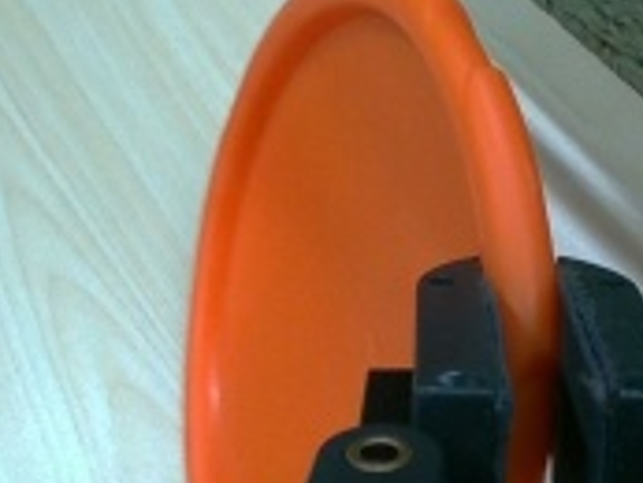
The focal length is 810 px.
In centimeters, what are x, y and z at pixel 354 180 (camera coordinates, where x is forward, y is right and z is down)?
(19.3, 0.9, -1.4)

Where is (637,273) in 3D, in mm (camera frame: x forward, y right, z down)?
(220, 90, 9)

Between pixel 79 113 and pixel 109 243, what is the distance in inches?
2.20

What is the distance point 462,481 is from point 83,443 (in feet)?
0.590

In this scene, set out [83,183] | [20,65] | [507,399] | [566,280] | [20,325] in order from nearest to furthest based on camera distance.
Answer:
1. [507,399]
2. [566,280]
3. [20,325]
4. [83,183]
5. [20,65]

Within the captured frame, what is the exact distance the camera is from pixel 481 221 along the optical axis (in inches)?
3.84

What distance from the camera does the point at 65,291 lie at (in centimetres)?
25.9

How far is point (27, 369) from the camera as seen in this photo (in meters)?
0.249

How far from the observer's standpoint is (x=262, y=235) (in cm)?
21.8

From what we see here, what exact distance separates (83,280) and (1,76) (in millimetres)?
96

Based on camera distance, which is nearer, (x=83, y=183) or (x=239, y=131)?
(x=239, y=131)

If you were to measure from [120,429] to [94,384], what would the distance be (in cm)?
1.7

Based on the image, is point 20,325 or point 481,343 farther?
point 20,325

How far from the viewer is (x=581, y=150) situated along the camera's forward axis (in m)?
0.243

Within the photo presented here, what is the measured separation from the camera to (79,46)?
310 mm

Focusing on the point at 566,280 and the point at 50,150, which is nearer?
the point at 566,280

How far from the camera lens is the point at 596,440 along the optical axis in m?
0.074

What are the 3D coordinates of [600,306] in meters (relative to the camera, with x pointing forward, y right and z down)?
(0.088, 0.032, 0.007)

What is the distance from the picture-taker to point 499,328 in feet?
0.282

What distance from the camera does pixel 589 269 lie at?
10.1 centimetres

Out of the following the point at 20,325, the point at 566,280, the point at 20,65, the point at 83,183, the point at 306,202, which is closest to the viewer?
the point at 566,280

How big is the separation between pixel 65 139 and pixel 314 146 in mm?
121

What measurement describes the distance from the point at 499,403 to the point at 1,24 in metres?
0.300
